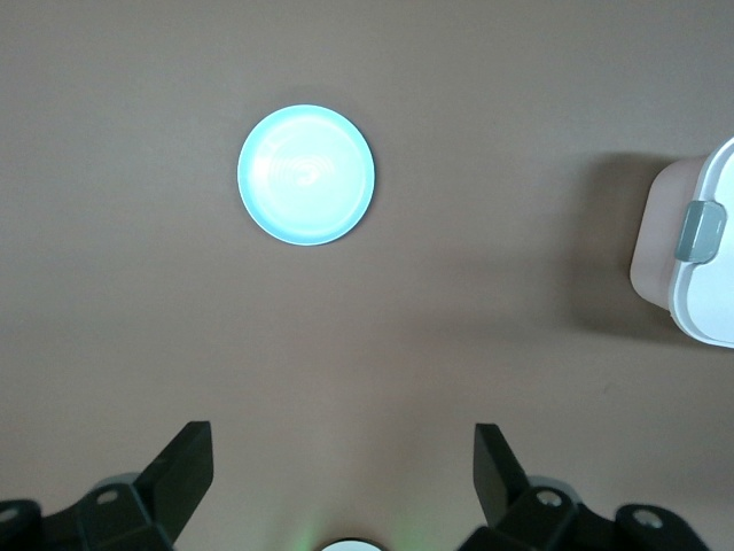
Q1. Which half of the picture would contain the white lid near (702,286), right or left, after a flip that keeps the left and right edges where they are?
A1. Right.

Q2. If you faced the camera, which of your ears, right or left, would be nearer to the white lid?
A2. Left.

